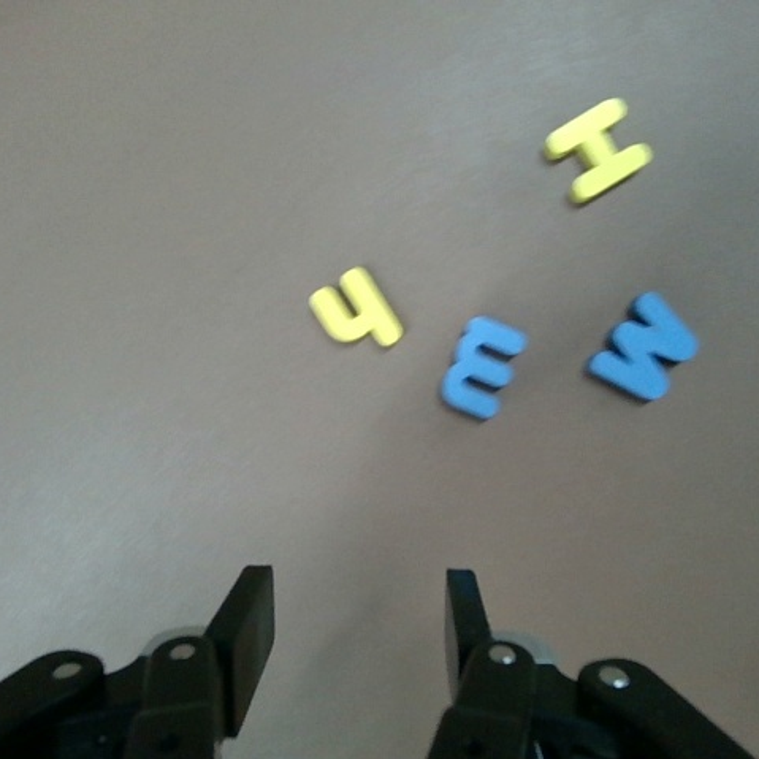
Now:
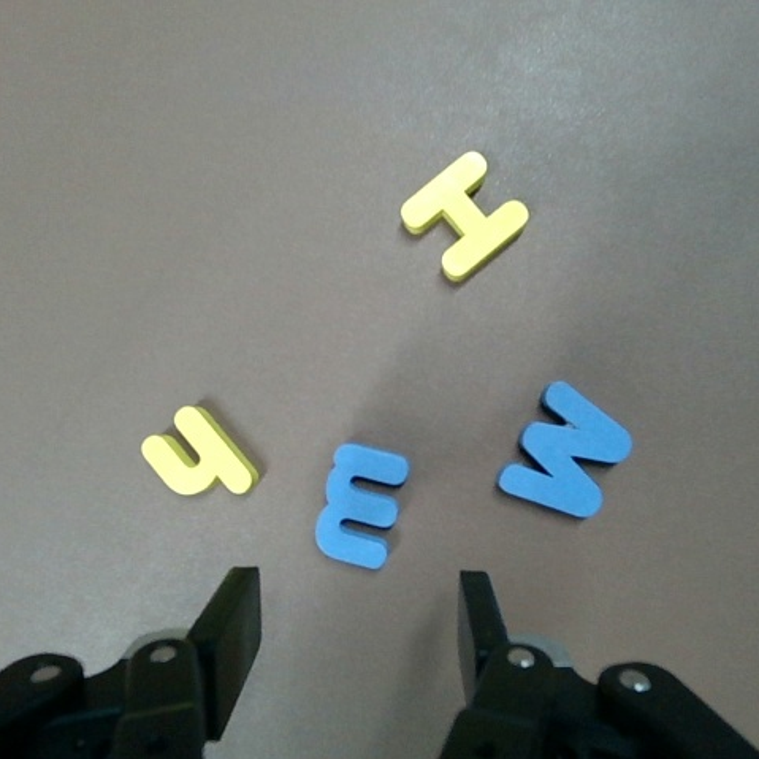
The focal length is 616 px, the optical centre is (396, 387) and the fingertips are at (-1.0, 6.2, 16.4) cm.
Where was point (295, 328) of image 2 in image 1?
[447, 220]
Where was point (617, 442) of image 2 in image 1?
[685, 346]
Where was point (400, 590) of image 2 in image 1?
[502, 439]
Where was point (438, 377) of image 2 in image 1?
[556, 275]
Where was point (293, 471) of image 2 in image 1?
[432, 331]
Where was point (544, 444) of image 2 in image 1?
[629, 340]
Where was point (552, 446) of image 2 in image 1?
[635, 342]
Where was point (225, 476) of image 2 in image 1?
[376, 329]
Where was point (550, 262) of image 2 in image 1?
[654, 199]
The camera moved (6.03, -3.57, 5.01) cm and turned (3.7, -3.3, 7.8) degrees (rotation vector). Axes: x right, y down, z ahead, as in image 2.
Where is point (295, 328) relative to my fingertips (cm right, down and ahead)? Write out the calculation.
In image 1: (447, 220)
Lens distortion: small
Without the rotation = (447, 220) rotated by (-3.7, 3.3, -7.8) degrees = (461, 253)
Shift in x = 461 − 295 = 166 px
Pixels from centre = 461 − 396 = 65 px
Depth = (focal length × move right − pixels from centre × move ahead) ÷ shift = (616 × 6.03 − 65 × 5.01) ÷ 166 = (3714.48 − 325.65) ÷ 166 = 3388.83 ÷ 166 = 20.4 cm
Right of the camera = (x − centre x) × depth ÷ focal length = (295 − 396) × 20.4 ÷ 616 = -3.3 cm
Down from the camera = (y − centre y) × depth ÷ focal length = (328 − 387) × 20.4 ÷ 616 = -2.0 cm
From the fingertips = (right, down, depth) − fingertips = (-3.3, -2.0, 20.4) − (-1.0, 6.2, 16.4) = (-2.3, -8.2, 4.0) cm
Between the fingers? no
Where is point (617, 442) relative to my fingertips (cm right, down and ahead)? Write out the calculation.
In image 1: (685, 346)
Lens distortion: small
Without the rotation = (685, 346) rotated by (-3.7, 3.3, -7.8) degrees = (722, 343)
Shift in x = 722 − 617 = 105 px
Pixels from centre = 722 − 396 = 326 px
Depth = (focal length × move right − pixels from centre × move ahead) ÷ shift = (616 × 6.03 − 326 × 5.01) ÷ 105 = (3714.48 − 1633.26) ÷ 105 = 2081.22 ÷ 105 = 19.8 cm
Right of the camera = (x − centre x) × depth ÷ focal length = (617 − 396) × 19.8 ÷ 616 = 7.1 cm
Down from the camera = (y − centre y) × depth ÷ focal length = (442 − 387) × 19.8 ÷ 616 = 1.8 cm
From the fingertips = (right, down, depth) − fingertips = (7.1, 1.8, 19.8) − (-1.0, 6.2, 16.4) = (8.1, -4.4, 3.4) cm
Between the fingers? no
